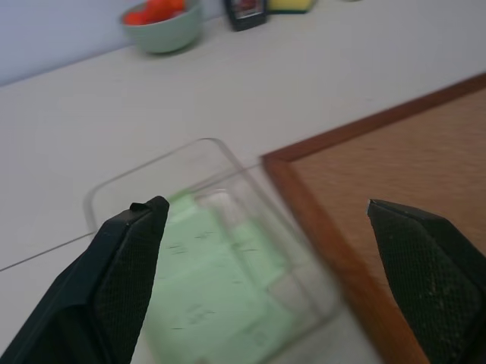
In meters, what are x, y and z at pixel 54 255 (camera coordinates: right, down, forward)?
(-0.152, 0.058, 0.238)

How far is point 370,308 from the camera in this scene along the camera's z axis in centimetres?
16.1

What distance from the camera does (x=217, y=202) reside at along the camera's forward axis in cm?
24.5

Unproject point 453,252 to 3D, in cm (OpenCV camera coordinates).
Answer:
(4.6, 1.5, 6.5)

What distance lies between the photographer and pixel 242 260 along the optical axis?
0.637ft

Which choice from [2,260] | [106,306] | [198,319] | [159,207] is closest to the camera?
[106,306]

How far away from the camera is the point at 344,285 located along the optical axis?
171mm

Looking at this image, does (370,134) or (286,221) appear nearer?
(286,221)

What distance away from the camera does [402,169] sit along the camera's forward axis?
8.93 inches

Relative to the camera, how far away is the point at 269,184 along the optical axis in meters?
0.25

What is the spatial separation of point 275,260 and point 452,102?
0.23 metres

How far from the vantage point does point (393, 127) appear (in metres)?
0.26

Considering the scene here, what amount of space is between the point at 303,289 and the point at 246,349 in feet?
0.16

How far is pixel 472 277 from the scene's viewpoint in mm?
59

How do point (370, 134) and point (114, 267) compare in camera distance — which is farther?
point (370, 134)

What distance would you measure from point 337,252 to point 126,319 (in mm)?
147

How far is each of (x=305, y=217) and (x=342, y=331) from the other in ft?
0.25

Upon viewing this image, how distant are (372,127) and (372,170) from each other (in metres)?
0.05

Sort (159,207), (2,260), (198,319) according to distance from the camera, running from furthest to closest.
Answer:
(2,260) > (198,319) > (159,207)

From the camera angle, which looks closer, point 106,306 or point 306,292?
point 106,306

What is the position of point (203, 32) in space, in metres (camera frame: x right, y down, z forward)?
(-0.070, -0.268, 0.522)

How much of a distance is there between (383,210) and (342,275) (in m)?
0.10

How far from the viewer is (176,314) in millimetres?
179
